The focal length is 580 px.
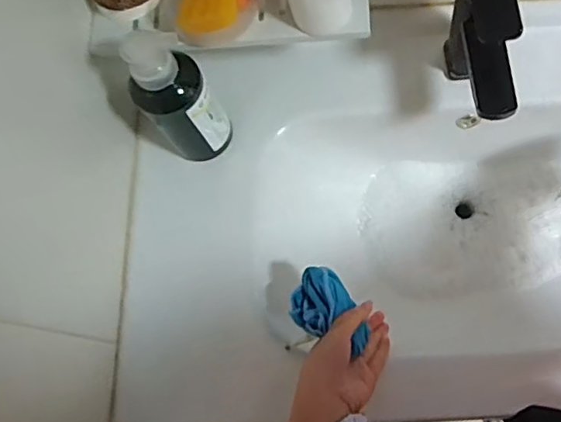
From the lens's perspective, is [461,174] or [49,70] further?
[461,174]

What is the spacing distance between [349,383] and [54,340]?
0.877ft

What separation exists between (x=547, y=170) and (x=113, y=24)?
559mm

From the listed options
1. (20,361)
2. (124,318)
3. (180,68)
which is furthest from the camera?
(124,318)

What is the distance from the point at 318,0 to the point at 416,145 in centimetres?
30.1

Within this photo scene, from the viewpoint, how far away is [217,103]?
2.179ft

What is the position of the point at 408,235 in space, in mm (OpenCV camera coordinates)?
(171, 32, 750)

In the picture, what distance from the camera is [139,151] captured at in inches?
27.68

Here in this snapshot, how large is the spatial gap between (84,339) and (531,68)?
610 millimetres

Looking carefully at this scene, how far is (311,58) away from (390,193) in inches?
8.04

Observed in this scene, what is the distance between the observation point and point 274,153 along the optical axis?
0.705m

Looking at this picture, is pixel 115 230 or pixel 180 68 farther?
pixel 115 230

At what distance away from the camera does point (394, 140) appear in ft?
2.523

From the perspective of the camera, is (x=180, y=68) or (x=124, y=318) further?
(x=124, y=318)

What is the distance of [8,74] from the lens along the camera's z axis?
0.620m

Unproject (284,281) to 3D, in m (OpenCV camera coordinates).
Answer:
(0.007, 0.081, 0.670)

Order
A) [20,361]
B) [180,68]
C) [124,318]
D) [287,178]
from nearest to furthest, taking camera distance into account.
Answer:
[20,361] < [180,68] < [124,318] < [287,178]

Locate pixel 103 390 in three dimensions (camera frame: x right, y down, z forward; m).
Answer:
(-0.170, 0.177, 0.611)

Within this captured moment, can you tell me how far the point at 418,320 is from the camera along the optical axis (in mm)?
705

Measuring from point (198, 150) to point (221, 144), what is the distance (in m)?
0.033

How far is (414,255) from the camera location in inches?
29.19

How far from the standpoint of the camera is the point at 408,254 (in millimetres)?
742

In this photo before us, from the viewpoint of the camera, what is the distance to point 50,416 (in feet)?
1.794
